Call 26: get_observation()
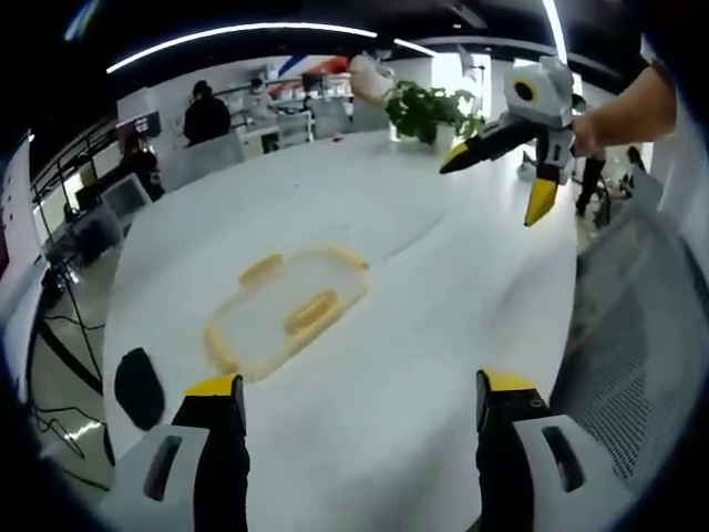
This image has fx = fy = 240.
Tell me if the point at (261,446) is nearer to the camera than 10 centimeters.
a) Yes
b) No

b) No

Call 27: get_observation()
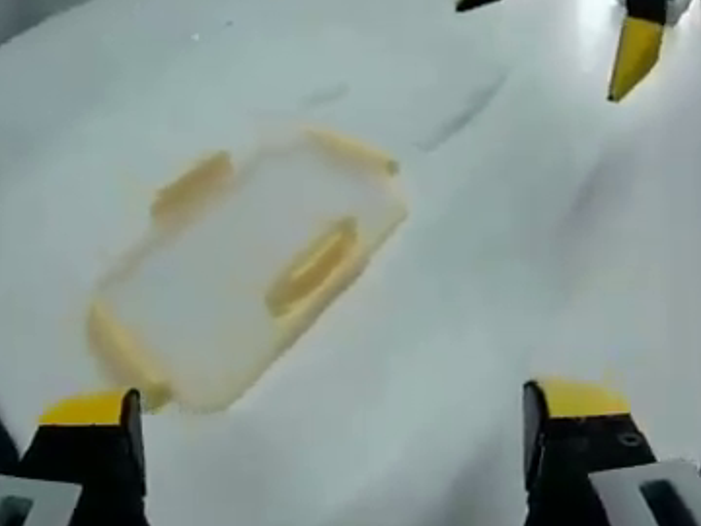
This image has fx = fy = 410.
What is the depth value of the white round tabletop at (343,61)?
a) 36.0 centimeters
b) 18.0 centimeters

a) 36.0 centimeters

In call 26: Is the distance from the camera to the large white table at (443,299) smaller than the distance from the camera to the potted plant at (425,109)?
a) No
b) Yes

b) Yes

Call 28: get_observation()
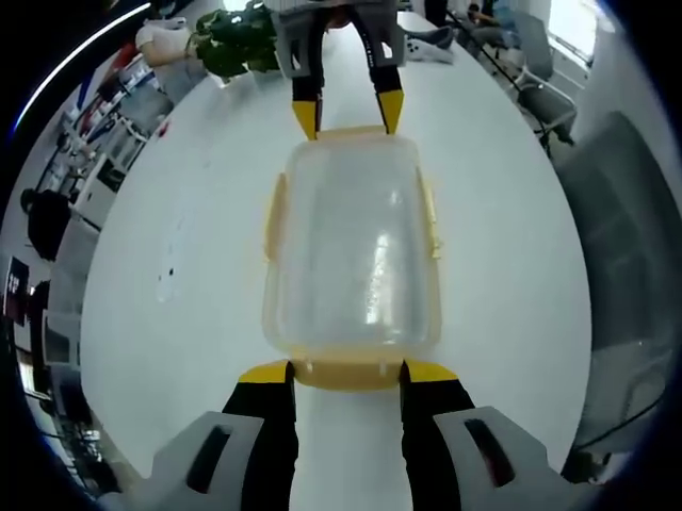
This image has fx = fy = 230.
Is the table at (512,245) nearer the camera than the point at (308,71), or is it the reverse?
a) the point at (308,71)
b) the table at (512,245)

a) the point at (308,71)

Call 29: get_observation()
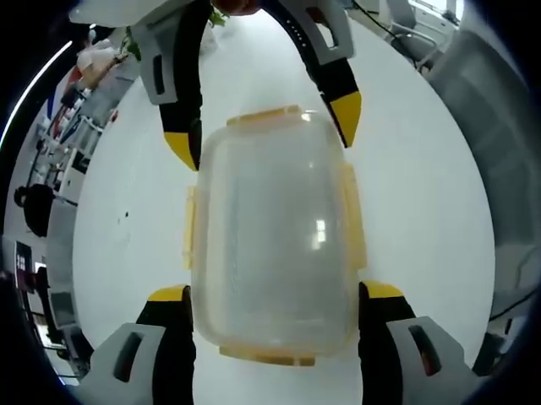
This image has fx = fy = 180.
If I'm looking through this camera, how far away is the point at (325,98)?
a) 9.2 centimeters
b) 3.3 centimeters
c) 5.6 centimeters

a) 9.2 centimeters

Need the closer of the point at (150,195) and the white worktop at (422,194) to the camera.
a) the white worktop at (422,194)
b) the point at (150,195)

a) the white worktop at (422,194)

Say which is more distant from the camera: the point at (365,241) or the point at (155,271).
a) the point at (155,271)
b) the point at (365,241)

a) the point at (155,271)

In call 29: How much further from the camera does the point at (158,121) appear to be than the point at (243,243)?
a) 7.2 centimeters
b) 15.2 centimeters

b) 15.2 centimeters

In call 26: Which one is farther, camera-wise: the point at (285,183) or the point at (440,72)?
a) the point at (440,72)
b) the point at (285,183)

a) the point at (440,72)

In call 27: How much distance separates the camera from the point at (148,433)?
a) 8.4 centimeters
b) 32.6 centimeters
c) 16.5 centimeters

c) 16.5 centimeters

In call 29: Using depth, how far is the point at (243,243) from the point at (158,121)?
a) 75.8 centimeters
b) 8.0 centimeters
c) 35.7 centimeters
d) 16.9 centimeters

c) 35.7 centimeters

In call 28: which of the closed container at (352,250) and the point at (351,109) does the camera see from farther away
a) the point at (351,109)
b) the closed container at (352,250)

a) the point at (351,109)

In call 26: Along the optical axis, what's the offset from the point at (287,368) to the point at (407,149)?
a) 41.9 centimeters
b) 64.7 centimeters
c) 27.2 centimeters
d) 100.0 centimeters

b) 64.7 centimeters

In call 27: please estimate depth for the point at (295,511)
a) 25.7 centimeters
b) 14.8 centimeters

b) 14.8 centimeters

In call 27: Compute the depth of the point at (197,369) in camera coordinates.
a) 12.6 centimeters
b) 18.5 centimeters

b) 18.5 centimeters

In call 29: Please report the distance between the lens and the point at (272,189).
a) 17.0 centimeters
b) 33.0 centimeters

a) 17.0 centimeters

